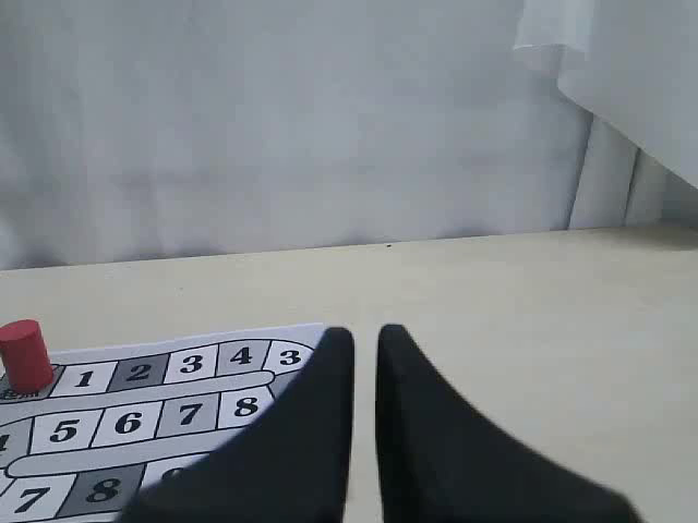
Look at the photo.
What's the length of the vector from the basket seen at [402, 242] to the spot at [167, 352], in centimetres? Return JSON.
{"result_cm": null}
Any board in view? Return JSON.
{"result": true}
Is distance camera to the spot at [690, 150] smaller than 40 centimetres? Return JSON.
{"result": false}
Is the distance from the camera to the spot at [97, 379] greater than the distance to the spot at [438, 466]? Return JSON.
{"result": true}
